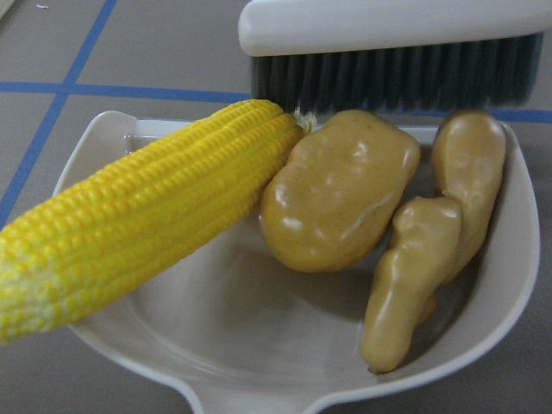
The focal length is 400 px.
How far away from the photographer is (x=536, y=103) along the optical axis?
0.843ft

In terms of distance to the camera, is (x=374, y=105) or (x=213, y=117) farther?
(x=374, y=105)

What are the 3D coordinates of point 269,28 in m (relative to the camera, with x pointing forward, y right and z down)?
(0.177, -0.003, -0.080)

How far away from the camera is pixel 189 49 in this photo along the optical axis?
306mm

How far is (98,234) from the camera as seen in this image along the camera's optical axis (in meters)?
0.140

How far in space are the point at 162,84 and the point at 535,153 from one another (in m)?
0.249

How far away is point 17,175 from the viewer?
261 millimetres

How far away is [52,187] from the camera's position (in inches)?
10.02

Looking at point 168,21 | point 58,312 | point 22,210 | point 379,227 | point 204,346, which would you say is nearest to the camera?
point 58,312

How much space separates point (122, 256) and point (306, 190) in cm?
8.1

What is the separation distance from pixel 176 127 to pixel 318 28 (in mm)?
120

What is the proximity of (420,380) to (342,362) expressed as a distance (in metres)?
0.060

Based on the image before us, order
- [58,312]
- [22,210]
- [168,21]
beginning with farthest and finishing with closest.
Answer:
1. [168,21]
2. [22,210]
3. [58,312]

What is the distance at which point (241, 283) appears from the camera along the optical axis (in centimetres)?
21.3

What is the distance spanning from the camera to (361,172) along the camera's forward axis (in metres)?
0.179

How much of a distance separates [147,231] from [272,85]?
10.3cm

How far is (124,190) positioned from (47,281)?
4.0 cm

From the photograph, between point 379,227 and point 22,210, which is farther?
point 22,210

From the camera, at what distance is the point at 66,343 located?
0.206m

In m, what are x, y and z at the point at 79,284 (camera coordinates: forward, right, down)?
(0.137, -0.067, 0.026)

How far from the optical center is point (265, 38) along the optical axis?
18.0 cm

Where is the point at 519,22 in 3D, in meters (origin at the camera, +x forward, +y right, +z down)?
(0.167, 0.102, -0.078)

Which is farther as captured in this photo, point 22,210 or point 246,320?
point 22,210
